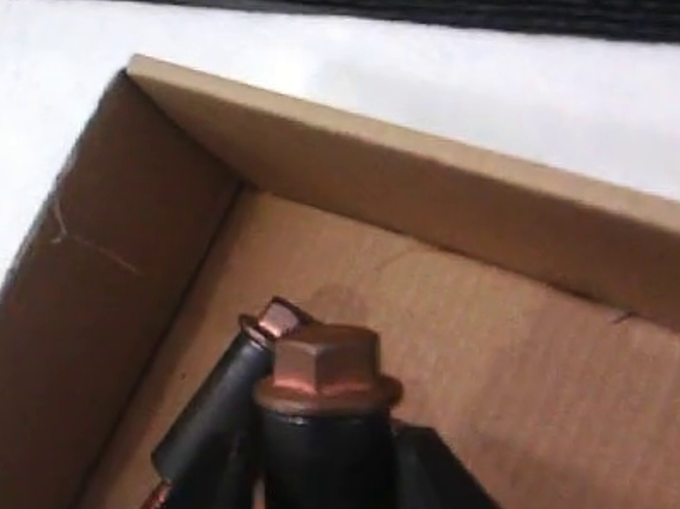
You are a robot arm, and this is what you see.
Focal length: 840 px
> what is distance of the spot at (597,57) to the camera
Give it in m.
around 0.188 m
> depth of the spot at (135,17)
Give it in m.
around 0.255 m
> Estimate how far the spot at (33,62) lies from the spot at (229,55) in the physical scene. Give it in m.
around 0.076 m
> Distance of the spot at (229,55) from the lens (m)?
around 0.234 m
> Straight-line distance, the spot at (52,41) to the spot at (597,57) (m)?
around 0.171 m
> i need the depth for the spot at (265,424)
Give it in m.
around 0.109 m
